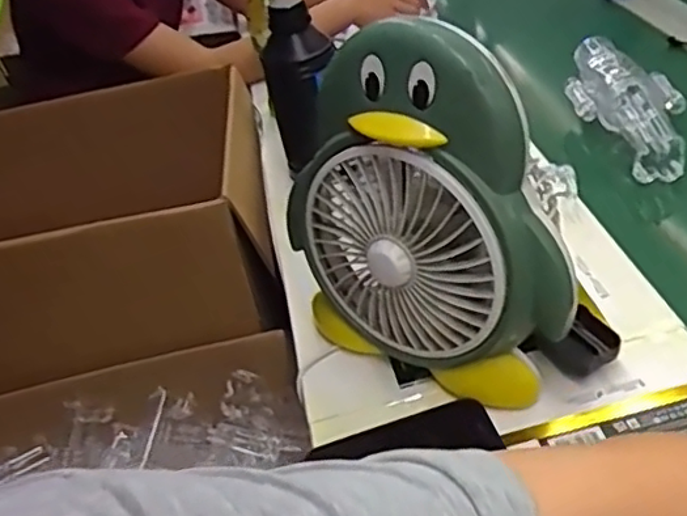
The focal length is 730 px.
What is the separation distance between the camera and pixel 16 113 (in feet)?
3.905

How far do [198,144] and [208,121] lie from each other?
0.147 ft

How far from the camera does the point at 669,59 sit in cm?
104.0

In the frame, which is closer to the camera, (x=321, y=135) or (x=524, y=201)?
(x=524, y=201)

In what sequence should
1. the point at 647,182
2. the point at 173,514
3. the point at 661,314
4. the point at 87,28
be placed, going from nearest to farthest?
1. the point at 173,514
2. the point at 661,314
3. the point at 647,182
4. the point at 87,28

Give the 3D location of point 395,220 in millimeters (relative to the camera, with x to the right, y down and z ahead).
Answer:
(40, -28, 555)

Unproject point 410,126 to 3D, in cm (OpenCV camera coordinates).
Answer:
(4.7, -9.3, 51.5)

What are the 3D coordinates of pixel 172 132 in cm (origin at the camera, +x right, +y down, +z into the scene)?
(-28.0, -20.4, 119.8)

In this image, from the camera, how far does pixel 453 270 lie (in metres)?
0.540

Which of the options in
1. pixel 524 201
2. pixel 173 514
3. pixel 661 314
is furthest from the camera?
pixel 661 314

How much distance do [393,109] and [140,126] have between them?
0.778m

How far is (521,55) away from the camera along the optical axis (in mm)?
1492

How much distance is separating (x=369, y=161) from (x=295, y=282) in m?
0.324

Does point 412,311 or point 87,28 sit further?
point 87,28

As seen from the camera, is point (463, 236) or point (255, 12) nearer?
point (463, 236)

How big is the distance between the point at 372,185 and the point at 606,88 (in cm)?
48.8

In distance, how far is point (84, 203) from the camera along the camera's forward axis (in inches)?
50.40

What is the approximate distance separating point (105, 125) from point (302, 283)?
21.71 inches

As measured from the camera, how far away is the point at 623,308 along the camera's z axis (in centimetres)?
66.4

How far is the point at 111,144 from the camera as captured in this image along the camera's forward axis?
1213mm

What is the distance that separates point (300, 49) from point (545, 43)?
32.24 inches

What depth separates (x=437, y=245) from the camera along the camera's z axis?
0.537 metres

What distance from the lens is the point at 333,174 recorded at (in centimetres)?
58.0
